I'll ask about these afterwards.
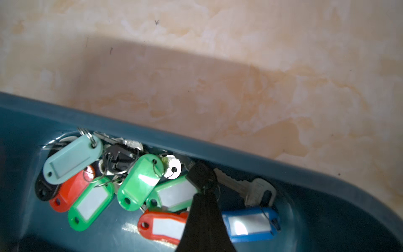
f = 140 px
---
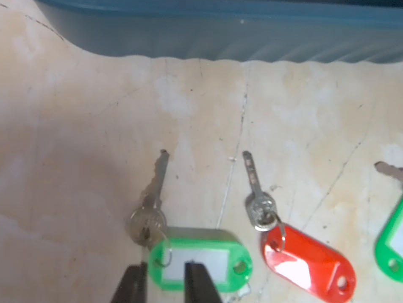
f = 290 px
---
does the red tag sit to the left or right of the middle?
right
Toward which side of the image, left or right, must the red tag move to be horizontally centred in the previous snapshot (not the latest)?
right
